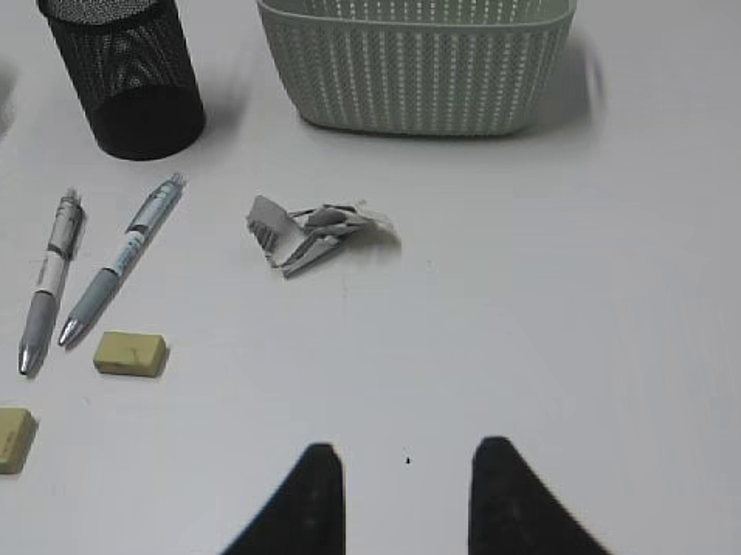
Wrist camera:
how much further does the gripper need to advance to be level with the yellow eraser near (5, 434)
(in millimetres)
Answer: 224mm
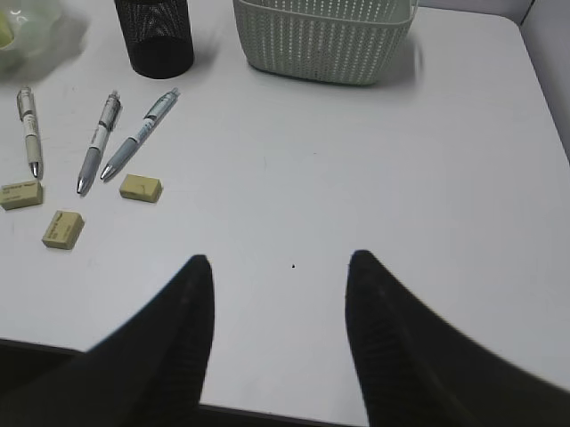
how much further does the gripper need to advance to be level with the yellow eraser near (66, 226)
(in millimetres)
Answer: 233mm
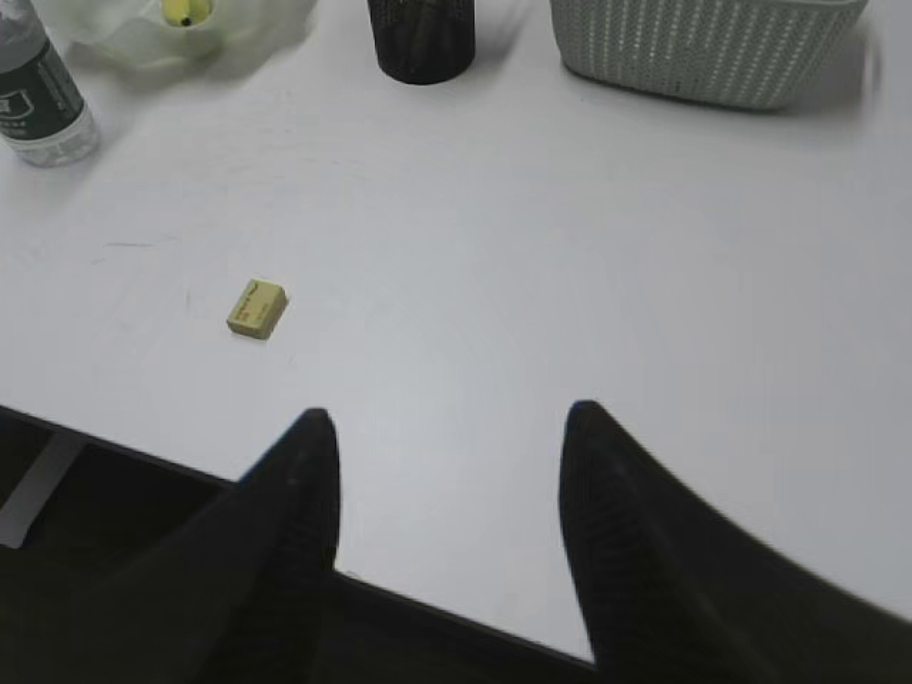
how much further does the gripper need to advance to be level with the yellow eraser near (261, 305)
(in millimetres)
Answer: 263mm
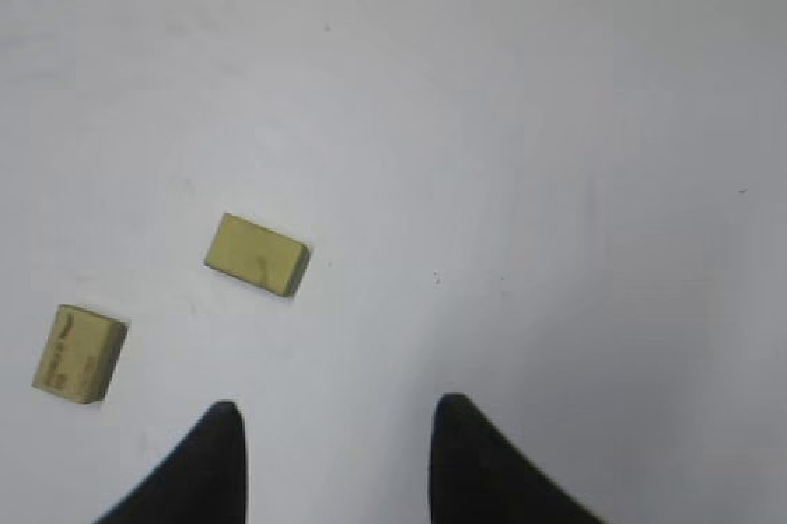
how much further does the gripper need to advance to be level with the yellow eraser near (84, 342)
(in millimetres)
Answer: 127mm
